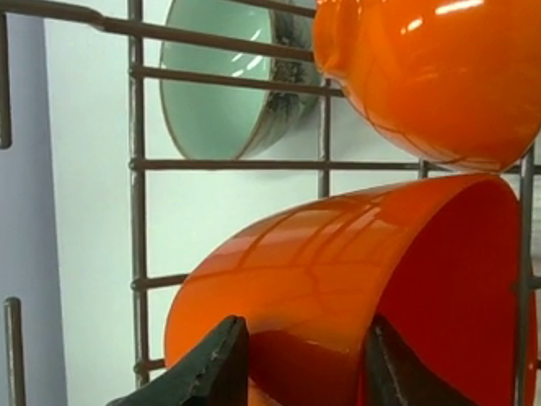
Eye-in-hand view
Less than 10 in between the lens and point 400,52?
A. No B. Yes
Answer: B
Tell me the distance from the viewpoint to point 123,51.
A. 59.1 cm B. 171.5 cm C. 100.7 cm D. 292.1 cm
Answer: A
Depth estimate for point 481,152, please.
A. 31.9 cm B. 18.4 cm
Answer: B
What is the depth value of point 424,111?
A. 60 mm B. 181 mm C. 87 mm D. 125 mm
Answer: B
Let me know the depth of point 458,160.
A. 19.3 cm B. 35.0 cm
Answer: A
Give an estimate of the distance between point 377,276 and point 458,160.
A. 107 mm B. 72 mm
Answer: B
